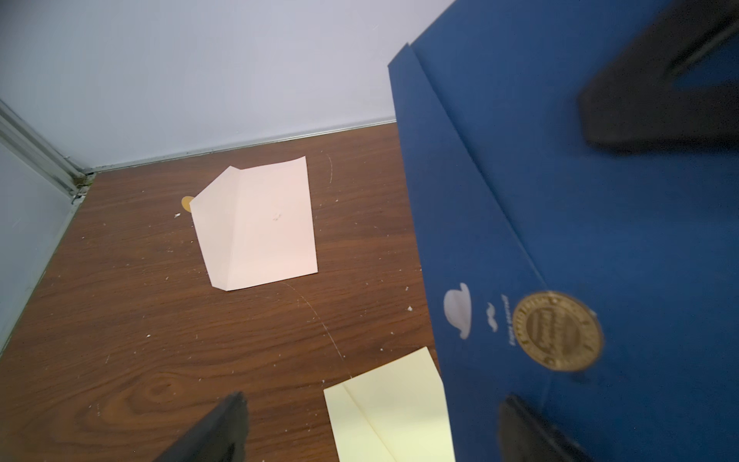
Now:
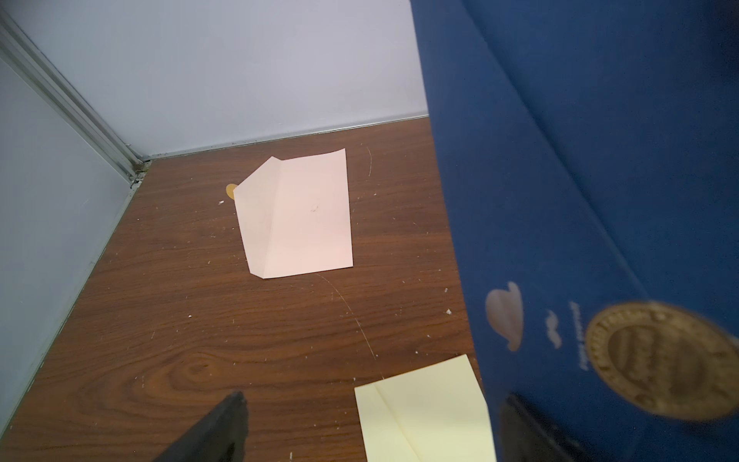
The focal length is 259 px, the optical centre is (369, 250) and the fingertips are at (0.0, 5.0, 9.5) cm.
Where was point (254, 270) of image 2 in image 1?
[216, 282]
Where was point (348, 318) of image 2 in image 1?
[314, 323]
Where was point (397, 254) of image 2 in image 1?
[359, 258]
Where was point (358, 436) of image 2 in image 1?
[329, 435]
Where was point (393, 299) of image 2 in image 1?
[357, 301]
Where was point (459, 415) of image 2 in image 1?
[423, 403]
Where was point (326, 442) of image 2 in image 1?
[298, 446]
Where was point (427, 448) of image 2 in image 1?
[394, 438]
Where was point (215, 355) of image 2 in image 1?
[178, 374]
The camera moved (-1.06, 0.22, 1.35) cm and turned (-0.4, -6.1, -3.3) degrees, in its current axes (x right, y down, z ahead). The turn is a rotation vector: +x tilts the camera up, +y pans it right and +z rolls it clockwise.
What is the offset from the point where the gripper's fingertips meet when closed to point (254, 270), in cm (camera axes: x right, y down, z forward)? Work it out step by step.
Match in image 1: (216, 282)
Lens distortion: small
With the camera's turn undone = (216, 282) rotated by (0.4, 6.1, 3.3) degrees = (250, 271)
Parallax in x = 250 − 254 = -4 px, too small to triangulate
Depth by eye ≈ 32.2 cm
Right of the camera ≈ -14.3 cm
Down from the camera ≈ 2.2 cm
From the fingertips = (right, down, depth) − fingertips = (-14.3, 2.2, 32.2) − (0.0, 5.0, 9.5) = (-14.3, -2.8, 22.7) cm
Between the fingers? no
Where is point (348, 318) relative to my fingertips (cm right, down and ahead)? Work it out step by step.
Match in image 1: (314, 323)
Lens distortion: small, but non-square pixels can throw off triangulation
Depth by eye ≈ 27.8 cm
Right of the camera ≈ -2.3 cm
Down from the camera ≈ 6.8 cm
From the fingertips = (right, down, depth) − fingertips = (-2.3, 6.8, 27.8) − (0.0, 5.0, 9.5) = (-2.3, 1.8, 18.3) cm
Between the fingers? no
